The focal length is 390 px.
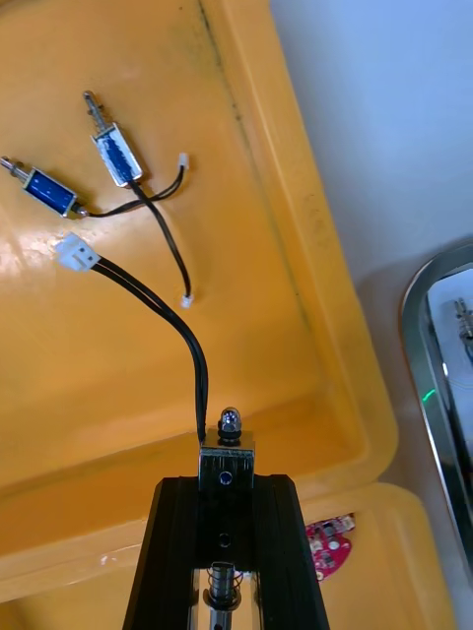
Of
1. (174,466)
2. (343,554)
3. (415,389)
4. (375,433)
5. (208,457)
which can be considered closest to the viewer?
(208,457)

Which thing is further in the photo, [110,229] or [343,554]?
[343,554]

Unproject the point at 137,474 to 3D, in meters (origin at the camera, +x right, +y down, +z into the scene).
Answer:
(-0.057, 0.107, 0.244)

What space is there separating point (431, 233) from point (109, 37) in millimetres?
208

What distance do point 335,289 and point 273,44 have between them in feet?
0.324

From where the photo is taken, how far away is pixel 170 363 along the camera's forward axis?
25.1cm

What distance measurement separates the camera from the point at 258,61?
0.146 metres

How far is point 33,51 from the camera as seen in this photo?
208 mm

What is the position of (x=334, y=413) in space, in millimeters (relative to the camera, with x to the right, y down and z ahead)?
(63, 64, 226)

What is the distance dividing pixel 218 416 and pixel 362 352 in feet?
0.396

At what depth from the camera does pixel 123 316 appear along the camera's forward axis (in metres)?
0.244

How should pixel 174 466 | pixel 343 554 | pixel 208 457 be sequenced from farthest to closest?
1. pixel 343 554
2. pixel 174 466
3. pixel 208 457

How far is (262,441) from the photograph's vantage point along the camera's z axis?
228 millimetres

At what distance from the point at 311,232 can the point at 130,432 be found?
187mm

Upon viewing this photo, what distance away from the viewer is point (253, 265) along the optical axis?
232 mm

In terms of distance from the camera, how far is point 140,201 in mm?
215

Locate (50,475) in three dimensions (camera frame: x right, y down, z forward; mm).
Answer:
(-127, 123, 276)

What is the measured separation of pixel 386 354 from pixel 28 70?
267 mm

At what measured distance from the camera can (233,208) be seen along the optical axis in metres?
0.224

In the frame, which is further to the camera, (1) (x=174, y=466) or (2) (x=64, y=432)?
(2) (x=64, y=432)

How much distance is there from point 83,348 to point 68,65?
6.50 inches

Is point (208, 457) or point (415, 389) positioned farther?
point (415, 389)

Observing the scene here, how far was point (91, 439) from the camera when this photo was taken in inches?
10.57
